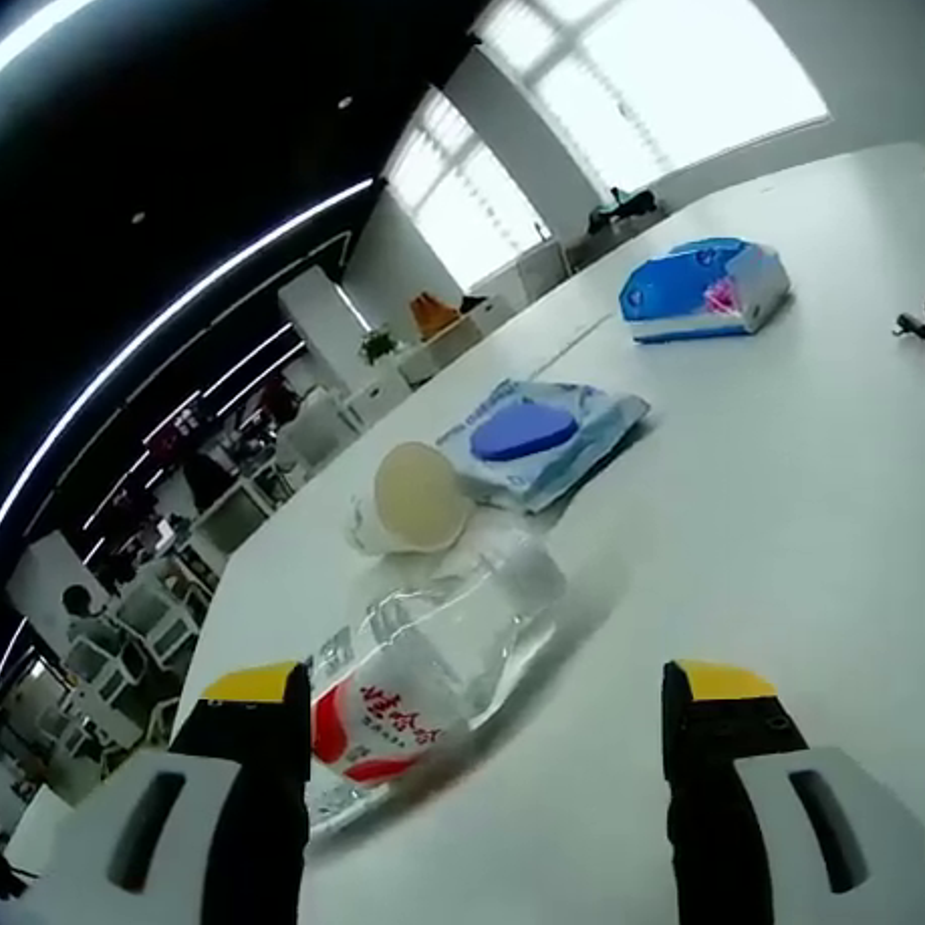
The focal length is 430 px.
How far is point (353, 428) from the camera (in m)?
2.72
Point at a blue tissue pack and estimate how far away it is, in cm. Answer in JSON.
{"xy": [704, 291], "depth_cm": 29.0}
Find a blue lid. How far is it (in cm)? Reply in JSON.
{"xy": [531, 440], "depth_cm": 30.7}
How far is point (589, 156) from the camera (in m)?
2.27
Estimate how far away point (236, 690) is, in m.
0.08
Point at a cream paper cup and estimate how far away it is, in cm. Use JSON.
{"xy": [412, 498], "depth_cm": 27.4}
